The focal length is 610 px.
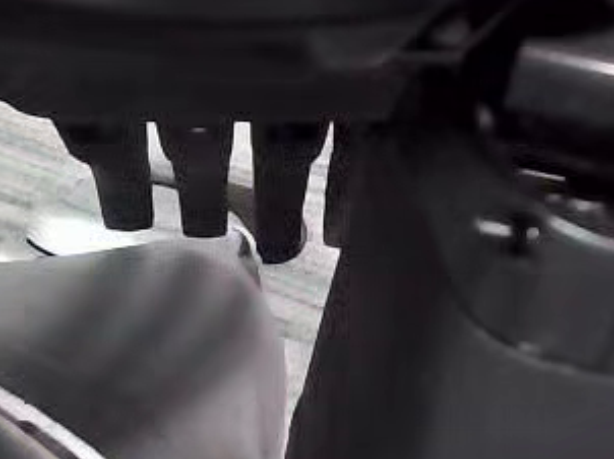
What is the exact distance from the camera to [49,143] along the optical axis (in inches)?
23.83

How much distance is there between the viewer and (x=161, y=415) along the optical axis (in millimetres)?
97

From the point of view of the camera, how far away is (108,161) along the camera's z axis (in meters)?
0.145

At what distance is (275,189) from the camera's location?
0.143 meters

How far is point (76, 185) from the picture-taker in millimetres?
610

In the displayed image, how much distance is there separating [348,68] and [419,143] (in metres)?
0.010

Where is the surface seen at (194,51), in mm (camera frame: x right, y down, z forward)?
(-11, -16, 57)

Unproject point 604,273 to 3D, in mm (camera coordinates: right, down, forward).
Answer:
(25, 4, 53)

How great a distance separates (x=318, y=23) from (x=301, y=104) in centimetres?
1.9

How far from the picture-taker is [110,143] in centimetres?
13.5

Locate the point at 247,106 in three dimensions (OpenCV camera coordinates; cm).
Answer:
(-0.7, -1.4, 7.2)

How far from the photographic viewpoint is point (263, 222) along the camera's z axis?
0.156m

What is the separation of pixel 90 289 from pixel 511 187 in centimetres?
9.8

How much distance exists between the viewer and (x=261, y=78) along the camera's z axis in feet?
0.210

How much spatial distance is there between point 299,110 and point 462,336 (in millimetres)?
32

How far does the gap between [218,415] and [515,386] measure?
0.071m

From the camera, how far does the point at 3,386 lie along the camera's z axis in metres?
0.077
